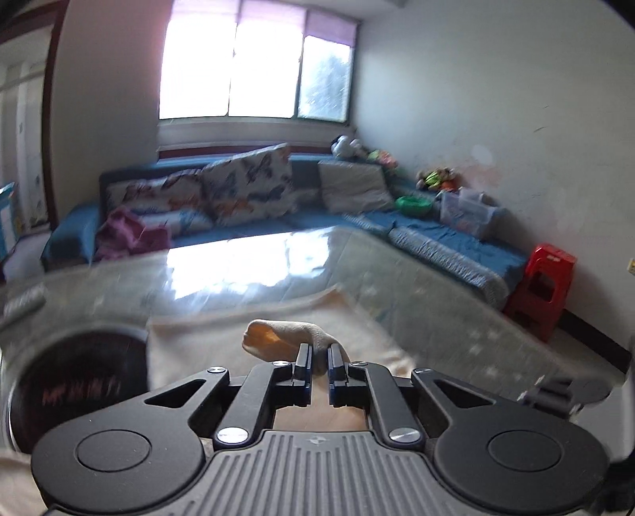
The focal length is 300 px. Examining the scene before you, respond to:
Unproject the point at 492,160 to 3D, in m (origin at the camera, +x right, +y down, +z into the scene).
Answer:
(1.285, -0.881, 1.794)

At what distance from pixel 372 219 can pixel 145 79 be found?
1838 mm

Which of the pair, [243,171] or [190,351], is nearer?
[190,351]

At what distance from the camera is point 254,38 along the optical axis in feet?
6.812

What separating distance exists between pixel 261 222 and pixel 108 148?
3.834 ft

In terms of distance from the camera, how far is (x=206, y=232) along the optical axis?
62.09 inches

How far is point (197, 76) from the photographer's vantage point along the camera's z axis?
80.14 inches

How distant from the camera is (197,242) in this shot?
144.8 centimetres

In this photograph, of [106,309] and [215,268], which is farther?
[215,268]

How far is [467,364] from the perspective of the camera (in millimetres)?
334

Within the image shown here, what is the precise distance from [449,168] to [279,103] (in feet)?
5.699

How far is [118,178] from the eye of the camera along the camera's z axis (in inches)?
56.51

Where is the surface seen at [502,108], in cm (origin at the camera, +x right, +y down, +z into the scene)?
(134.0, -124.4, 158.2)

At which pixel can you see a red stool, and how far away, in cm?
(544, 286), 143.0 cm

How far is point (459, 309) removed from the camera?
45.2 cm

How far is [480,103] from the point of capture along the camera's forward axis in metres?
1.713

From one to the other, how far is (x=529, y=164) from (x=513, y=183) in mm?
198

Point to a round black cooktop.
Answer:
(72, 381)

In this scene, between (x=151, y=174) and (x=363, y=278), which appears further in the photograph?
(x=151, y=174)
